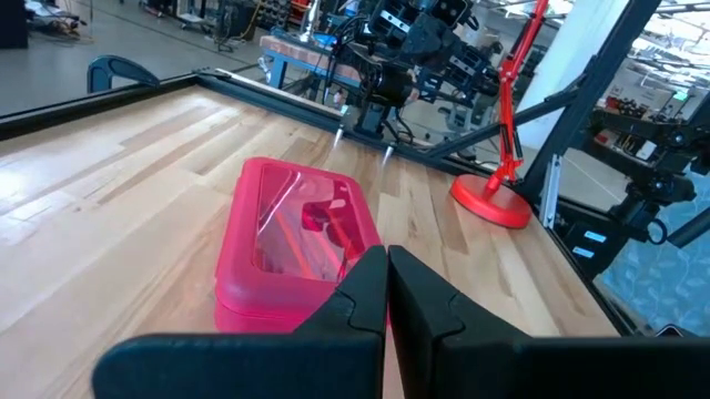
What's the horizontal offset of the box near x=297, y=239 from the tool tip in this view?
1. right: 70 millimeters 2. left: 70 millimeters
2
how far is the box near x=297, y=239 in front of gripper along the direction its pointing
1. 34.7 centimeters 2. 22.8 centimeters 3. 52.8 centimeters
2
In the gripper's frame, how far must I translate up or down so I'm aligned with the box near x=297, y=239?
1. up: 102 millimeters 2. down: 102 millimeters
2
